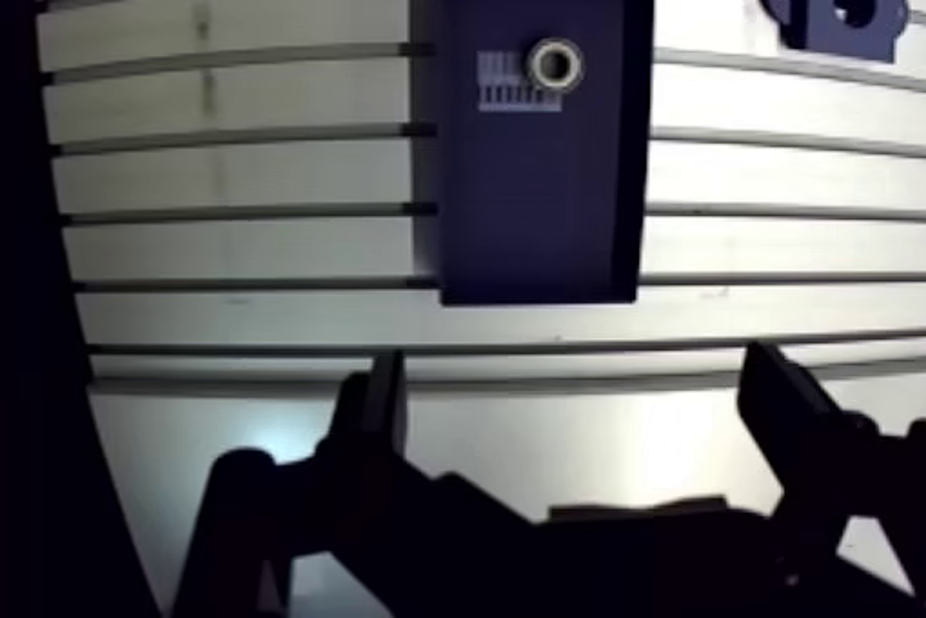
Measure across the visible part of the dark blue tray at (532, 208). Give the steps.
Real size ≈ 12.6 cm
Edges: (438, 129), (649, 129)
Size in pixels = 649 - 438 = 211 px
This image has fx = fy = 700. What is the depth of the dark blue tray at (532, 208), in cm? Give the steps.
Distance = focal length × real size / size in pixels = 700 × 12.6 / 211 = 41.8 cm
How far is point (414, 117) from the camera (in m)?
0.417
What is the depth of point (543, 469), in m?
0.507
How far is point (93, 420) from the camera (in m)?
0.481
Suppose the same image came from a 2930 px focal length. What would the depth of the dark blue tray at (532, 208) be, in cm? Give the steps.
Distance = focal length × real size / size in pixels = 2930 × 12.6 / 211 = 175.0 cm
